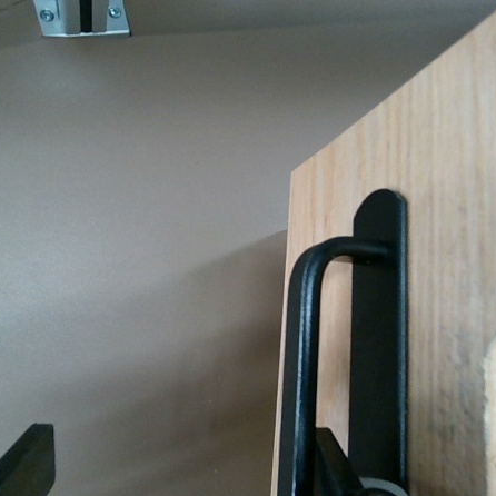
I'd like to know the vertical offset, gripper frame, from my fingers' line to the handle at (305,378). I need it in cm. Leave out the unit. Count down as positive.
-2.4
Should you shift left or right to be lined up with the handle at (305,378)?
right
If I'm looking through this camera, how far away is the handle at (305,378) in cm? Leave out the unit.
13.5
